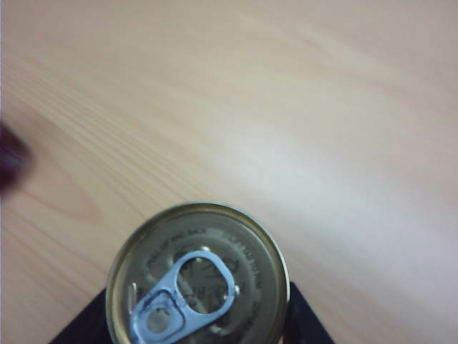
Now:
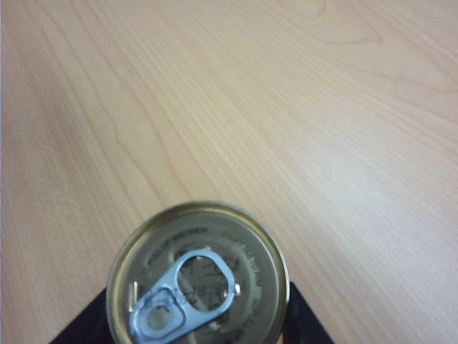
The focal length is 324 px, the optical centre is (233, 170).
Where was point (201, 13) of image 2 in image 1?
out of view
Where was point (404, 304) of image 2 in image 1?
[135, 126]
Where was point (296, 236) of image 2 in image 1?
[66, 115]
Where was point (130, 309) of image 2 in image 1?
moved
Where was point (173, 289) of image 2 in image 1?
moved
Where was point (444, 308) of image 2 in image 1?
[159, 120]
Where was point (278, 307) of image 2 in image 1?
moved
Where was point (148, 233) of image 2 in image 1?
moved
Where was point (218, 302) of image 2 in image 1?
moved
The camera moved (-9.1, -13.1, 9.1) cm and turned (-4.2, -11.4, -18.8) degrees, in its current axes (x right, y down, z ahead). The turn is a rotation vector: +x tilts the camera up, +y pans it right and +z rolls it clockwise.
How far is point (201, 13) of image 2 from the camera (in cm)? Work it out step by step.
Same point in image 1: out of view, so can't triangulate
Estimated depth ~ 29.8 cm
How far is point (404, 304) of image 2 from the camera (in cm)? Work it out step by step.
Same point in image 1: (135, 126)
Lens distortion: small
With the camera's turn undone = (135, 126) rotated by (4.2, 11.4, 18.8) degrees = (223, 85)
Shift in y = 85 - 304 = -219 px
Pixels from centre = 85 - 170 = -85 px
Depth = (focal length * move down - pixels from centre * move ahead) / shift = (324 * (-13.1) - (-85) * 9.1) / (-219) = (-4244.4 - (-773.5)) / (-219) = -3470.9 / (-219) = 15.8 cm
